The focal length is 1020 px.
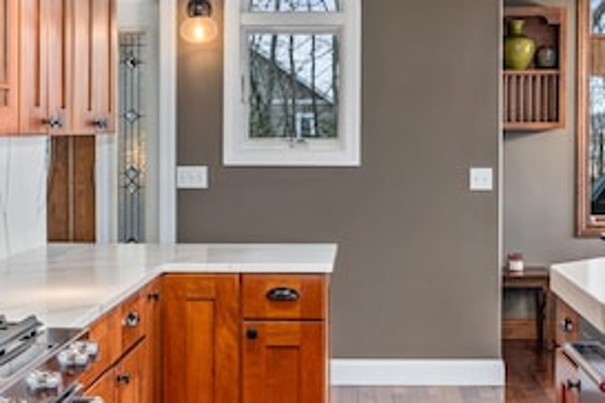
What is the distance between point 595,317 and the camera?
99.3 inches

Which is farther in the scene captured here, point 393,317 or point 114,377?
point 393,317

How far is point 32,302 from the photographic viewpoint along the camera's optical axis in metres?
2.82

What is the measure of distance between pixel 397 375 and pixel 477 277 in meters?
0.66

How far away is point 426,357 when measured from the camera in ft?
17.8

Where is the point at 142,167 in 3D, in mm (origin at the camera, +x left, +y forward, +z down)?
(852, 5509, -186)

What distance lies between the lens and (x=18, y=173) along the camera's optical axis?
156 inches

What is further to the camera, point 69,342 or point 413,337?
point 413,337

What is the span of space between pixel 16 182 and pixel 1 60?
1063 millimetres

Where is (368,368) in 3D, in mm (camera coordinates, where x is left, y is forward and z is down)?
(-351, 5422, 876)

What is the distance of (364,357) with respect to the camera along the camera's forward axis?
5.44 metres

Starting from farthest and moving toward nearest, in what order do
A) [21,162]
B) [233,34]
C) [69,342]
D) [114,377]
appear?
[233,34], [21,162], [114,377], [69,342]

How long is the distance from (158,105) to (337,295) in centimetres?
139

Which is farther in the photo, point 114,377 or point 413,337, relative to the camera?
point 413,337

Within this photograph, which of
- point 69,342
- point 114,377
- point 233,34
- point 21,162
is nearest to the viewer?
point 69,342

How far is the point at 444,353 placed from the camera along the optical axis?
17.8ft

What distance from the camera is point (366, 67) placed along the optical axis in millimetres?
5329

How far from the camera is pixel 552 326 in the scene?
20.6 ft

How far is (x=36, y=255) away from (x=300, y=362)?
108cm

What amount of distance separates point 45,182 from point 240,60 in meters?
1.48

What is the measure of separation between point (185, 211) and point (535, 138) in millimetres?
2409

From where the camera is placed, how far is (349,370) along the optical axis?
541 cm

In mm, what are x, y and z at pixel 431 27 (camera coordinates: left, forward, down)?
(-670, 5286, -907)
